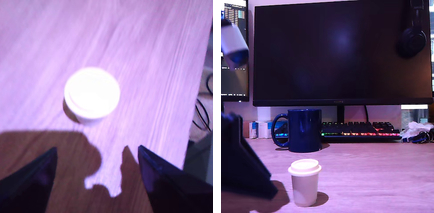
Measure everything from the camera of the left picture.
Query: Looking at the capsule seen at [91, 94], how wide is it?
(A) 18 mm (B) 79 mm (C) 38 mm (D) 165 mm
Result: C
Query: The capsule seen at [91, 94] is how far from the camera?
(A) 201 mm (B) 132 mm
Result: B
